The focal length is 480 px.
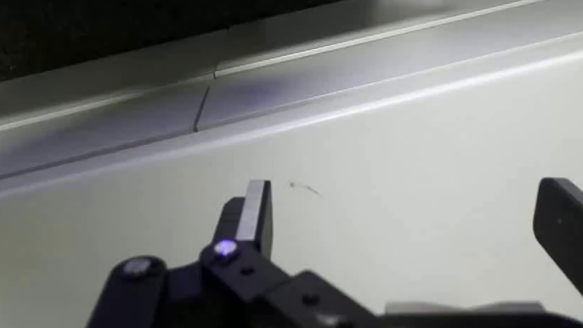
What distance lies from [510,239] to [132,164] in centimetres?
26.3

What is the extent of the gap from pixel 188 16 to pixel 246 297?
108.3cm

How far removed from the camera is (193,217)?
31.8 cm

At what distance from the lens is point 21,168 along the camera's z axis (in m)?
0.339

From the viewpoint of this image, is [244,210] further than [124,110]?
No

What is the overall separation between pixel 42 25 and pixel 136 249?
0.976 meters

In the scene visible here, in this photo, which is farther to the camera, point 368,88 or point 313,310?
point 368,88

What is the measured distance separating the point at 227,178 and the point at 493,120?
0.176m

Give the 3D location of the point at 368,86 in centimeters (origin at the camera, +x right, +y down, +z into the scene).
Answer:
(5.3, -5.4, 33.1)

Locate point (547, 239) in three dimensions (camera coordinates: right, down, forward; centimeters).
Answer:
(8.1, 2.4, 15.3)

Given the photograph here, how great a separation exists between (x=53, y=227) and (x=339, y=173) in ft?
0.603

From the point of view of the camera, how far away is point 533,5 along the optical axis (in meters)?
0.465

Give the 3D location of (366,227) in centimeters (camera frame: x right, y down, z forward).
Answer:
(5.1, 4.3, 33.1)

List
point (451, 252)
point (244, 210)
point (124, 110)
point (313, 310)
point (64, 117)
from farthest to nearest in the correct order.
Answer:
point (64, 117), point (124, 110), point (451, 252), point (244, 210), point (313, 310)

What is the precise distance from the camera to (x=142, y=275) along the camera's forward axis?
11.0cm

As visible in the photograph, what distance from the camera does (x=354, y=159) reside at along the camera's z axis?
0.312 metres

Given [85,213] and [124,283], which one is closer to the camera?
[124,283]

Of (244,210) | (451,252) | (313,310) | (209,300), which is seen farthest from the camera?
(451,252)

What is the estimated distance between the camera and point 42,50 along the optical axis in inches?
44.01

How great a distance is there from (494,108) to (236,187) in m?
0.174

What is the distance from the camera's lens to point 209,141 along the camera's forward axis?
0.306m

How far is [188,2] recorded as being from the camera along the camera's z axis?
108.5 centimetres

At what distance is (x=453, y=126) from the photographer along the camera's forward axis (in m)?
0.310
